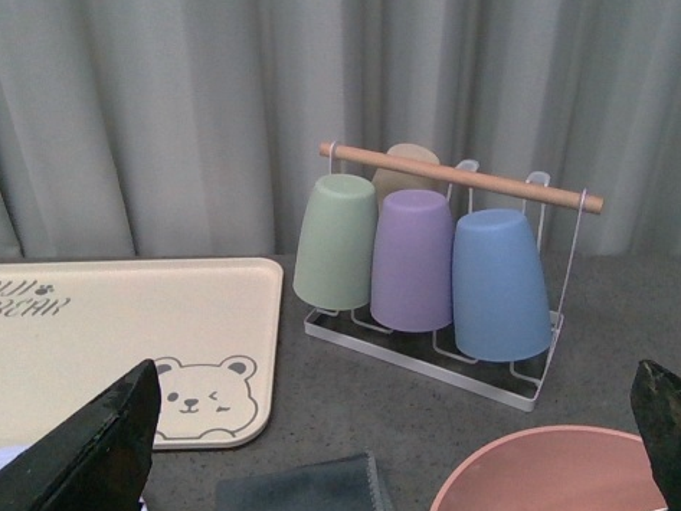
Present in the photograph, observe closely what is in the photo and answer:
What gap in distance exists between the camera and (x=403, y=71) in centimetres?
63.8

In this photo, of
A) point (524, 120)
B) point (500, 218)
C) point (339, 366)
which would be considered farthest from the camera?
point (524, 120)

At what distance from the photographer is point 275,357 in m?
0.548

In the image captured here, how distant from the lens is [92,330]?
59.1 cm

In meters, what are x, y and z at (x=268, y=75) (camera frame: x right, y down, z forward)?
(-0.080, -0.200, 0.634)

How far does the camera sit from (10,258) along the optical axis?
722 mm

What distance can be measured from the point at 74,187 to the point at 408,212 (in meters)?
0.416

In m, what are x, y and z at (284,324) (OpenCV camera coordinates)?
(-0.058, 0.071, 0.594)

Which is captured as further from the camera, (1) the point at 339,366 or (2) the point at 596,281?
(2) the point at 596,281

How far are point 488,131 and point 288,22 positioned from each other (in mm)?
263

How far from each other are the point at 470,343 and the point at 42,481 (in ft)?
1.364

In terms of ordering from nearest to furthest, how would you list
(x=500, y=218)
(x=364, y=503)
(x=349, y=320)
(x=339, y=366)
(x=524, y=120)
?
(x=364, y=503), (x=500, y=218), (x=339, y=366), (x=349, y=320), (x=524, y=120)

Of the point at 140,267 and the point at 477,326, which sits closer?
the point at 477,326

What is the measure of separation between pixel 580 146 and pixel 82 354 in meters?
0.604

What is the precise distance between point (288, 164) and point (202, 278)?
0.169m

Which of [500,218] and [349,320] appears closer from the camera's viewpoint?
[500,218]

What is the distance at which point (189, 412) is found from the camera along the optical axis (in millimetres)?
488

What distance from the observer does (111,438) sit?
0.081 m

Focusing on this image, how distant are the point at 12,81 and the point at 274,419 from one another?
432 millimetres

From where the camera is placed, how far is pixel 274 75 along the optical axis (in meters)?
0.636

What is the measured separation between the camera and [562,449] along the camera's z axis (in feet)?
1.135

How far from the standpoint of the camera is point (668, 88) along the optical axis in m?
0.611

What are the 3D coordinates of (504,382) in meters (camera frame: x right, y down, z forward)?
(0.144, 0.111, 0.506)
